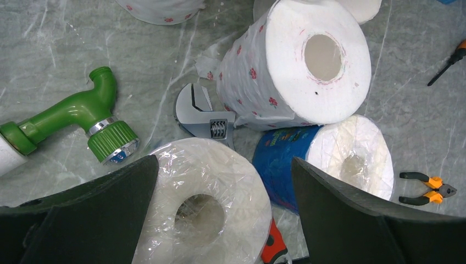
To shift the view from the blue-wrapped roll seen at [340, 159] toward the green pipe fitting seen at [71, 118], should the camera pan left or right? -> left
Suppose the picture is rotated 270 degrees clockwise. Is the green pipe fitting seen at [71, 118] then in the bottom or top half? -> bottom
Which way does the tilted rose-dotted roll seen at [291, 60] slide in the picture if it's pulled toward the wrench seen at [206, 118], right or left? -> left
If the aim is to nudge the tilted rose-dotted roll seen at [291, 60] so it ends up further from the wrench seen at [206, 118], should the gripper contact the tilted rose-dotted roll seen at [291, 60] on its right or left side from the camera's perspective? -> left
